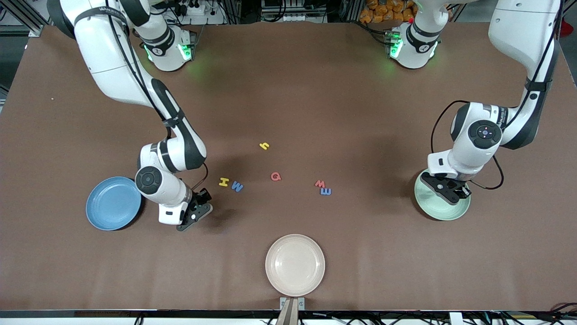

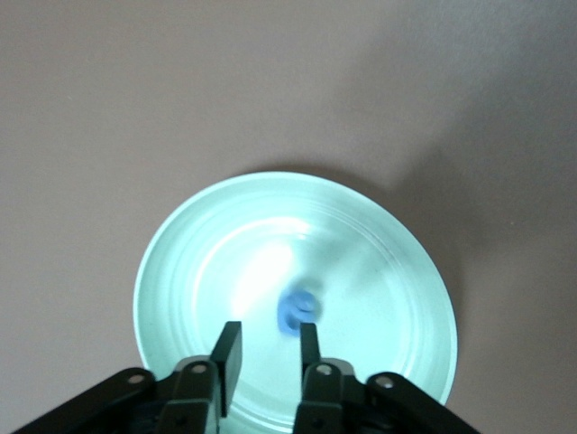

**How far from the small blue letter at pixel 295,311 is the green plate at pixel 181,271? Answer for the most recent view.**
83 mm

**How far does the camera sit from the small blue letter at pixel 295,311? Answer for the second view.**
225 mm

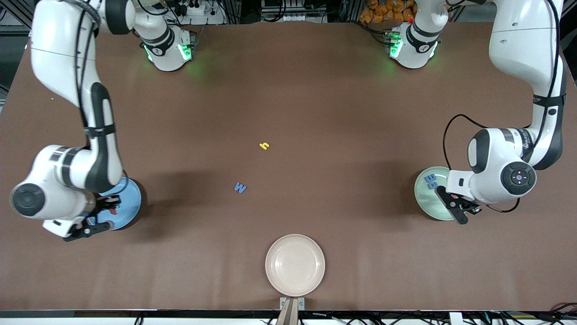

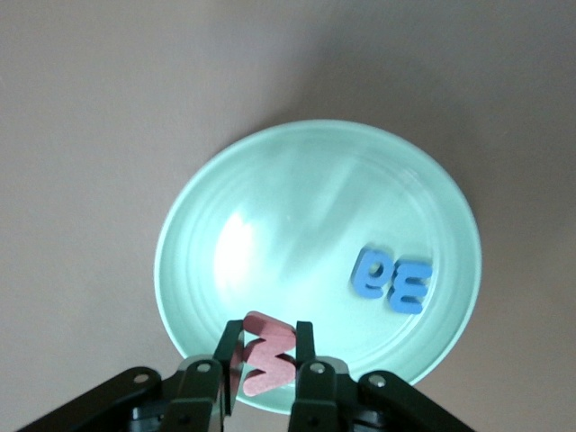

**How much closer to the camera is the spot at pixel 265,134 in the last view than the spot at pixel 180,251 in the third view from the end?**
46 mm

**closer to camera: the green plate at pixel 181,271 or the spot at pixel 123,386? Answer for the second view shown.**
the spot at pixel 123,386

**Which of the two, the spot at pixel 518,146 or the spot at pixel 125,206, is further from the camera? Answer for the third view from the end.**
the spot at pixel 125,206

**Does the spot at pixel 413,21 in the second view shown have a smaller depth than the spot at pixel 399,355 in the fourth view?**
yes

